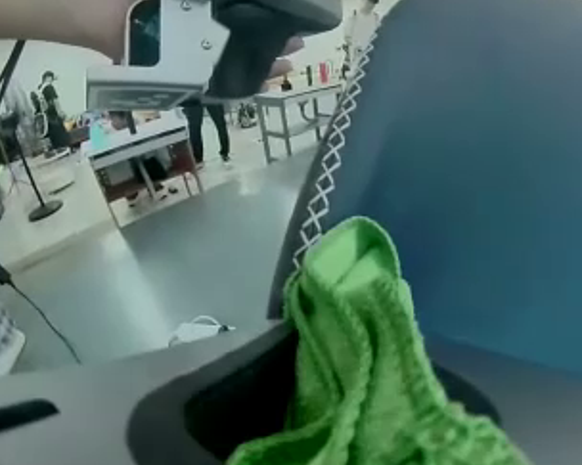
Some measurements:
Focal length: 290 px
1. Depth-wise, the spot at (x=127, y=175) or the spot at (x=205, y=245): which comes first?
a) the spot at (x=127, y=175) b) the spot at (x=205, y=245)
b)
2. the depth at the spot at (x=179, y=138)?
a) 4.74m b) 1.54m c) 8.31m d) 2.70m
b)
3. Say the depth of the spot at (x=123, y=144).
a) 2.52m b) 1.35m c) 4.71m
b)
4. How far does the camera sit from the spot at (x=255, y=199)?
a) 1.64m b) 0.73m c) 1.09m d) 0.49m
a)
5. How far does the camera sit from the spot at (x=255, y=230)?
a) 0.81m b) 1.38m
b)
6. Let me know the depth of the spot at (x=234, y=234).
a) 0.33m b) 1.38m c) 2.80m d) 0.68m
b)
